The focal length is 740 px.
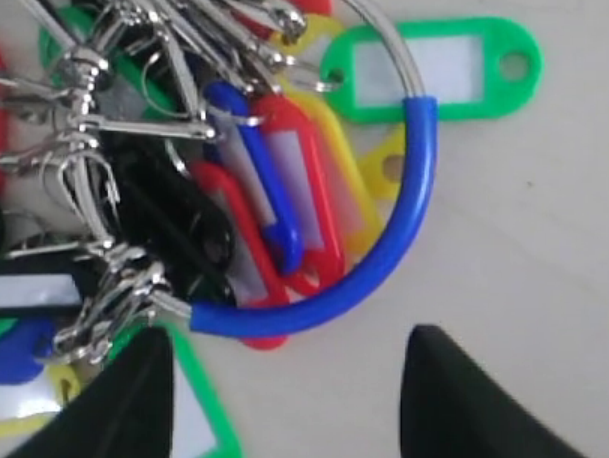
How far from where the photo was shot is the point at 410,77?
16.0 cm

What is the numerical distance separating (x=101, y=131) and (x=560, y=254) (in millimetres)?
108

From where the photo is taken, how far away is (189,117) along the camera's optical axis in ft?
0.546

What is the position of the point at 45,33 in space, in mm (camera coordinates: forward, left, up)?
(184, 65, 49)

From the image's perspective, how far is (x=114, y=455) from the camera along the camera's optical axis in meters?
0.083

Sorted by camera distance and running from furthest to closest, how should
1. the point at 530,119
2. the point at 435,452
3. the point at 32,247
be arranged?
the point at 32,247, the point at 530,119, the point at 435,452

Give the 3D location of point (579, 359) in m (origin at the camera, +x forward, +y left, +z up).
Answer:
(0.166, -0.060, -0.028)

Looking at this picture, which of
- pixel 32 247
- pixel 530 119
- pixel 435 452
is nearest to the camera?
pixel 435 452

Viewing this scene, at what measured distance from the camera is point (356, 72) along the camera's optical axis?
0.166 meters

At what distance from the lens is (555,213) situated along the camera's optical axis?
0.536 ft

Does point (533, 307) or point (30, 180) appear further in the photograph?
point (30, 180)

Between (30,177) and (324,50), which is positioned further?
(30,177)

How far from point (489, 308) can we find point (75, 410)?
0.106m

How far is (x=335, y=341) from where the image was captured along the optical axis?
0.589ft

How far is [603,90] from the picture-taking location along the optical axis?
0.519 feet

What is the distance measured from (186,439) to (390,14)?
0.115 meters

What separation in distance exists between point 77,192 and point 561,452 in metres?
0.125

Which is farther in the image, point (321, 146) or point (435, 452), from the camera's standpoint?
point (321, 146)

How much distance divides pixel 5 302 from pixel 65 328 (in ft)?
0.052

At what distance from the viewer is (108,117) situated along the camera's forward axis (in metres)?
0.171

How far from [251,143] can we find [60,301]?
0.063 metres

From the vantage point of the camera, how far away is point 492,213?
0.167m

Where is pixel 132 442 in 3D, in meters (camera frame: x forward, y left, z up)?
(0.091, 0.021, -0.026)
